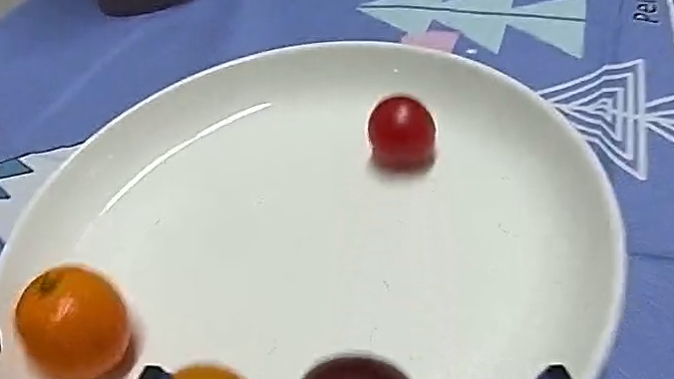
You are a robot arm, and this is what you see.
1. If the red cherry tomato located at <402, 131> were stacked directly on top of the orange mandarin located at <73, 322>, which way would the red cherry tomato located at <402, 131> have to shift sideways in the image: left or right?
left
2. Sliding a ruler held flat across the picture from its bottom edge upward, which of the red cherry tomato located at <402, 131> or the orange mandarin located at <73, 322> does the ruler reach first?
the orange mandarin
